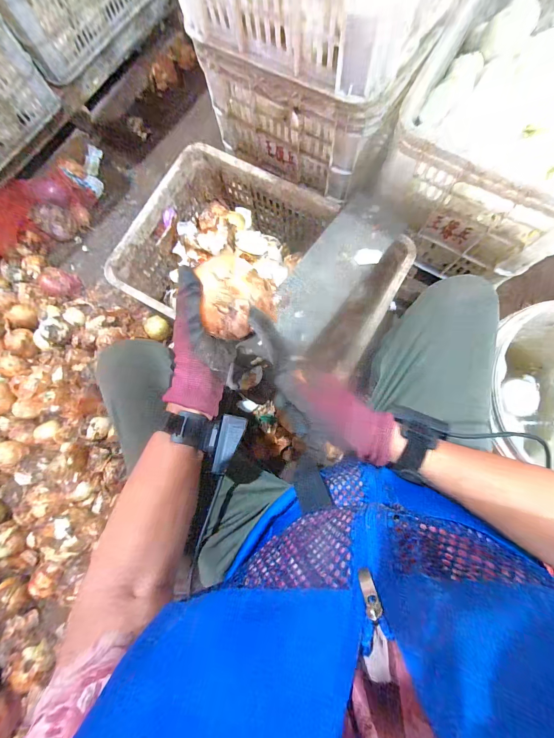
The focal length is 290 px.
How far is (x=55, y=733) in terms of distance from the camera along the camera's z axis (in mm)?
163

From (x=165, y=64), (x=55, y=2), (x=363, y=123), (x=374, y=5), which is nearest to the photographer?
(x=374, y=5)

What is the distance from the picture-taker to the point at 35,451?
76.6 centimetres

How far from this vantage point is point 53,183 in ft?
2.816

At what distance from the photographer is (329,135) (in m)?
0.490

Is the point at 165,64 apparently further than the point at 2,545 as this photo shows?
Yes

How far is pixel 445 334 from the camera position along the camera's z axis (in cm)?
38.4

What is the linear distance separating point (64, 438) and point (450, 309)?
874 mm

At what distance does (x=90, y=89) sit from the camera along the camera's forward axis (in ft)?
2.779

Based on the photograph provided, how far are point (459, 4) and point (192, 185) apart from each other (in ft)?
1.768

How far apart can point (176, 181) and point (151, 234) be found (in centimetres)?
12.5

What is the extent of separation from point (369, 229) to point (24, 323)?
940 millimetres

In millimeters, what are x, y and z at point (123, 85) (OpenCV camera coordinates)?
(-473, -874, 892)

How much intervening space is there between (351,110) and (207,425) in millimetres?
500

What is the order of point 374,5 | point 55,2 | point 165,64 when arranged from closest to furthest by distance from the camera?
1. point 374,5
2. point 55,2
3. point 165,64

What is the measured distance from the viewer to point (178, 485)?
1.013 feet

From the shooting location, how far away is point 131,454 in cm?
34.8

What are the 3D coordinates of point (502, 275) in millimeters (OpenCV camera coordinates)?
(448, -186, 576)

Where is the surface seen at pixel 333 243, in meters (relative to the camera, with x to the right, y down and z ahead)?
(0.102, -0.229, 0.526)

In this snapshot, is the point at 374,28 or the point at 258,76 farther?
the point at 258,76

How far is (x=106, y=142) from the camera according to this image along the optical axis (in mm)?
928

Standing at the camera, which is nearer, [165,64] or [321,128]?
[321,128]

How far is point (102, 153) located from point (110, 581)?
117.4 cm
